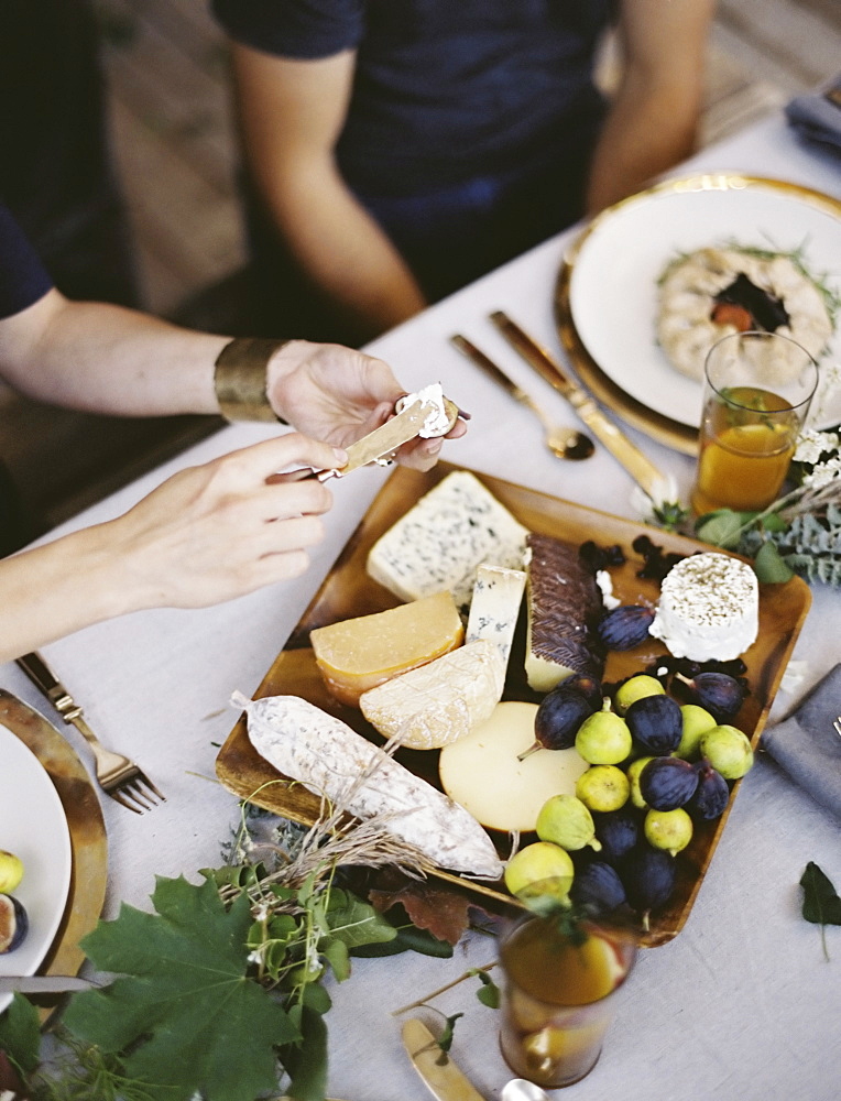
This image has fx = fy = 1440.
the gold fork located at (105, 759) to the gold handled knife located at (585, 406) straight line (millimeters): 455
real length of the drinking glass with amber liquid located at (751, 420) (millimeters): 128
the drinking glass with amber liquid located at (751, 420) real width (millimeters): 70
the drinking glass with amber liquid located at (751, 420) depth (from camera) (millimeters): 998
